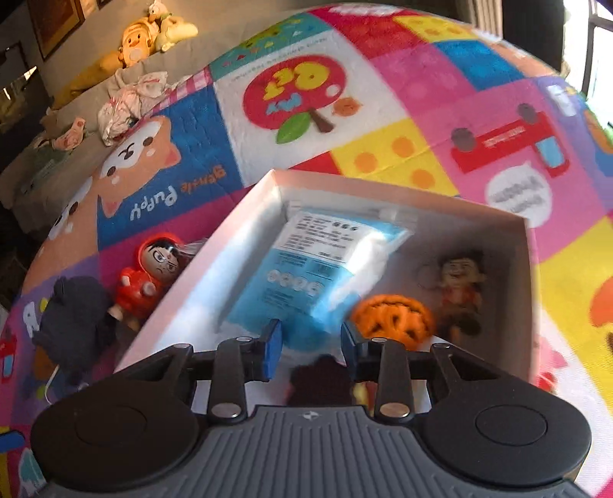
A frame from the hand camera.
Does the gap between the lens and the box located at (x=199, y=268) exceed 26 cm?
no
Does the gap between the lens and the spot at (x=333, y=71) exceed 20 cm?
yes
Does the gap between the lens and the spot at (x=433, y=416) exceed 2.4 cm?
yes
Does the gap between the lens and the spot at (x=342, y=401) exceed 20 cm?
no
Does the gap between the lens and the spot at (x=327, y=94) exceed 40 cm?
no
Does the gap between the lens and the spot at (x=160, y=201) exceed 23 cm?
yes
